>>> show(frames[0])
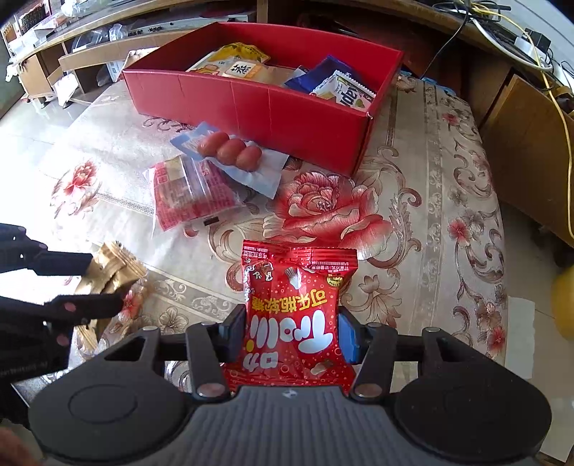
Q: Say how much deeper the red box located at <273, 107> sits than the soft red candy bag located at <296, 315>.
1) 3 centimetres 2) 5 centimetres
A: 2
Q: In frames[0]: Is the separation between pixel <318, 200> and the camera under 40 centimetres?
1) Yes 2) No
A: 1
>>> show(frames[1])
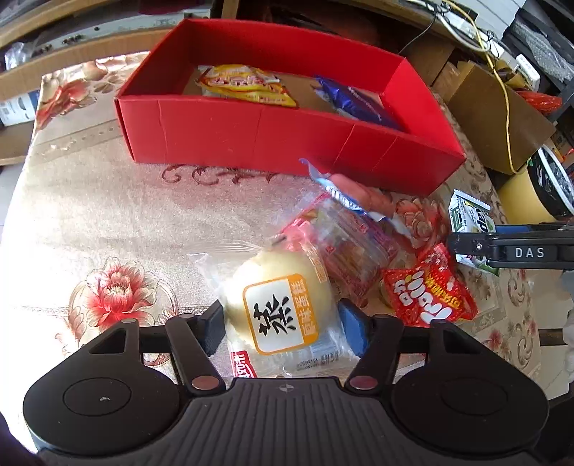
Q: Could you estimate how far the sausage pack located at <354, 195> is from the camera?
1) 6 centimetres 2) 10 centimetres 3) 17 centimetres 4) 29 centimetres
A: 3
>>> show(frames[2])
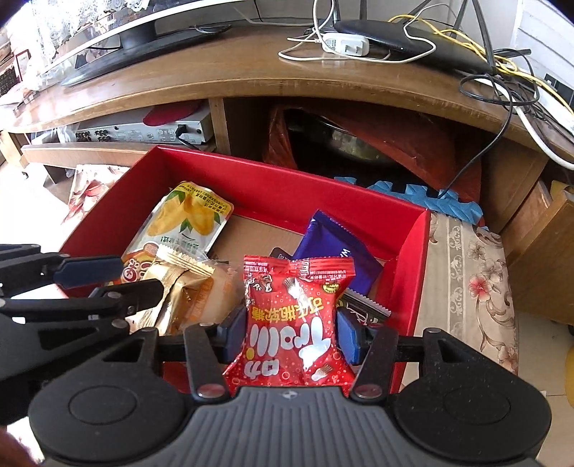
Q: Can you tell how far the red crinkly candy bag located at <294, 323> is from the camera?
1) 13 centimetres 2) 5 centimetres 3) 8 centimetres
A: 1
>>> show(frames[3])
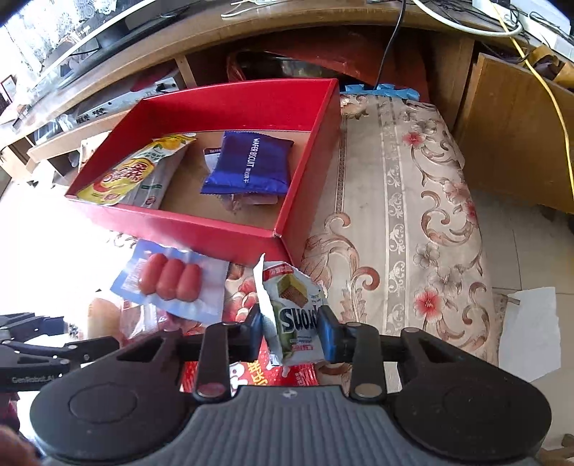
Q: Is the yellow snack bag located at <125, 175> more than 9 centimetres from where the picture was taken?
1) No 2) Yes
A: 2
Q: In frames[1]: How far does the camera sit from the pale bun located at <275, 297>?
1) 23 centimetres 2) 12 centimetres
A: 2
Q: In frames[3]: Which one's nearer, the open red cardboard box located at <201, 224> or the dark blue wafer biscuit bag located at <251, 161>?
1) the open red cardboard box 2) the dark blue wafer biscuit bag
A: 1
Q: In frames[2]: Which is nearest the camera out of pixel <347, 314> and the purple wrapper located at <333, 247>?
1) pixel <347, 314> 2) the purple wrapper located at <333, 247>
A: 1
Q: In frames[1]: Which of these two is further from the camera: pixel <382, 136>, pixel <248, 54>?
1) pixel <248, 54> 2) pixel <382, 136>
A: 1
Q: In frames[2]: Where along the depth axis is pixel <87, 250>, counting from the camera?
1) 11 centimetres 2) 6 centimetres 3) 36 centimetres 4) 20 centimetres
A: 4
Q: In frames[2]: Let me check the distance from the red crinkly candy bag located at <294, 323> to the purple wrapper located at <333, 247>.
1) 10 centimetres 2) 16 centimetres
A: 1
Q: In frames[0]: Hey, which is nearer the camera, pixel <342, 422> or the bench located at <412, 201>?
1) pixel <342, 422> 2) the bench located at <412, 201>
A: 1
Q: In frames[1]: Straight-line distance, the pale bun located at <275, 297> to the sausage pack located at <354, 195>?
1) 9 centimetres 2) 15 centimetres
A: 1
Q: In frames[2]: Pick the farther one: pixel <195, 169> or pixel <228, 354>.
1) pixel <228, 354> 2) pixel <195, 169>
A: 2
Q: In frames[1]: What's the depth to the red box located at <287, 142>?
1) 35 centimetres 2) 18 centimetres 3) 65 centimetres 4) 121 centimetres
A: 2
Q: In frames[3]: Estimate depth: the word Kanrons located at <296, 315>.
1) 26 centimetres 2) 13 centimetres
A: 2
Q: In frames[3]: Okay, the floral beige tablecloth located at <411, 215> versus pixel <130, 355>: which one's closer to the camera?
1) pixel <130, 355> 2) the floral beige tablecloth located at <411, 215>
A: 1
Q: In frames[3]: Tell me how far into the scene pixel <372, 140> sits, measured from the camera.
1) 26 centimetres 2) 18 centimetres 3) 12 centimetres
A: 1
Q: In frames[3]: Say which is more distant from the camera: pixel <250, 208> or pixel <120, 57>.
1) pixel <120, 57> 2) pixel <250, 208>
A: 1
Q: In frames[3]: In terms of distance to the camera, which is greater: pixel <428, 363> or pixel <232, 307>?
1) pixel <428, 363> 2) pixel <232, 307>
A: 2
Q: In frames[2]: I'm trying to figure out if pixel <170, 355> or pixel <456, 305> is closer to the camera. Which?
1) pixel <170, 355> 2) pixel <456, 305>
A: 1
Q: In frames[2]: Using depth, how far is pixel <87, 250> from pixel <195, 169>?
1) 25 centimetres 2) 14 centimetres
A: 2
